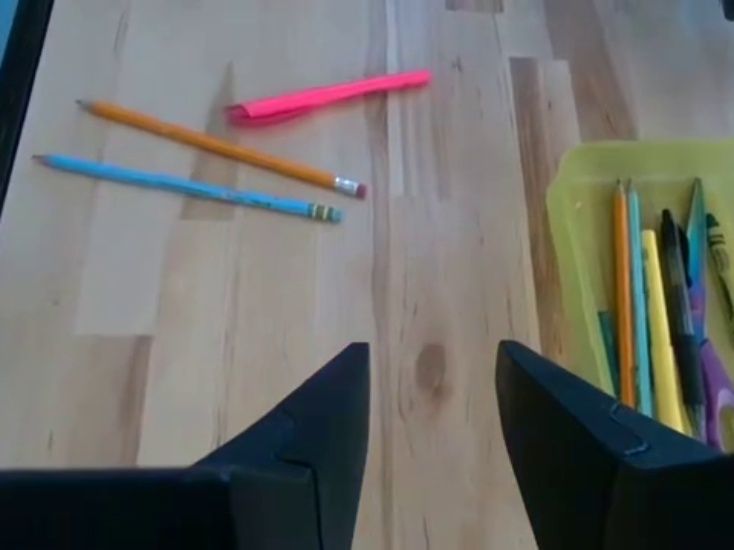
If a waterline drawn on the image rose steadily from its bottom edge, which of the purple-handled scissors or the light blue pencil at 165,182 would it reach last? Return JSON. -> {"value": "the light blue pencil"}
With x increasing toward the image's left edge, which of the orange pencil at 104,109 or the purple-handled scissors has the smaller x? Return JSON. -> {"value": "the purple-handled scissors"}
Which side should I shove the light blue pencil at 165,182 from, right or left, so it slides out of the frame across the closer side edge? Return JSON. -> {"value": "right"}
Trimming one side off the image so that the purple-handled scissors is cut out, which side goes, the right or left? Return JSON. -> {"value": "right"}
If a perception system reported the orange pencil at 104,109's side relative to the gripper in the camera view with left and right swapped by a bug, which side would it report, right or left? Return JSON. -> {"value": "right"}
